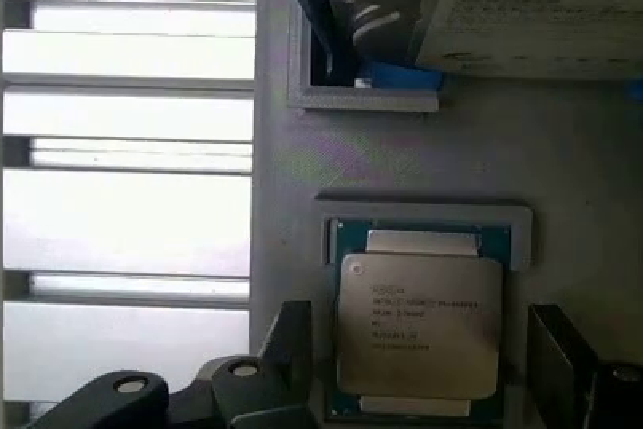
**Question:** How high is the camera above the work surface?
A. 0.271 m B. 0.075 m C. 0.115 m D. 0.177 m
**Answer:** D

